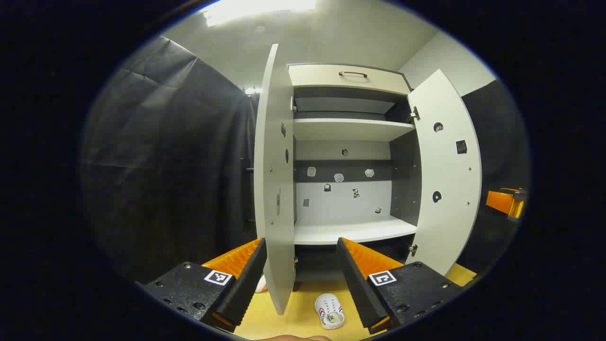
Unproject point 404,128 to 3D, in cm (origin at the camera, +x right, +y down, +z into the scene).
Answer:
(39.2, -19.3, 46.6)

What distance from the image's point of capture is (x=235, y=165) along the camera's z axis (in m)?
0.951

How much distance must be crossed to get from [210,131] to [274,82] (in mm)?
636

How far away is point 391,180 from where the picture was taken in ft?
2.264

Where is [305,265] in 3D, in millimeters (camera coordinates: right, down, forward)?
(11, 465, 547)

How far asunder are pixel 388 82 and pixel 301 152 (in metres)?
0.546

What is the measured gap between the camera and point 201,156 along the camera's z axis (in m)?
0.620

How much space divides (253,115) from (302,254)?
116.3cm

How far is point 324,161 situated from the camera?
0.716 m

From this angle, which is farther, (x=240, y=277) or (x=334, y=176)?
(x=334, y=176)

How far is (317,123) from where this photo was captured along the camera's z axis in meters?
0.503

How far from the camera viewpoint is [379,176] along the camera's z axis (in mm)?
692

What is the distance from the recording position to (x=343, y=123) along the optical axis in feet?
1.609

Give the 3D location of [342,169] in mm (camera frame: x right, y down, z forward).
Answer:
(191, -15, 712)

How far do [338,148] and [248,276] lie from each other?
70.8 centimetres

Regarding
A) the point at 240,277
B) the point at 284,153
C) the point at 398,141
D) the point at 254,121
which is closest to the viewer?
the point at 240,277

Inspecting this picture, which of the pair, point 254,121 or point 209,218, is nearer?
point 209,218

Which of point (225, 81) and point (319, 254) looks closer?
point (319, 254)

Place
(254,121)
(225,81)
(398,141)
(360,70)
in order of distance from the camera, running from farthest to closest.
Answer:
(254,121)
(225,81)
(398,141)
(360,70)

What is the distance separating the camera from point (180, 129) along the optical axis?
45.6 centimetres

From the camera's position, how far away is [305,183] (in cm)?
71.6

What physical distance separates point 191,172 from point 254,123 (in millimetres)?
731

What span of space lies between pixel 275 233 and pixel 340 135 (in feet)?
1.779
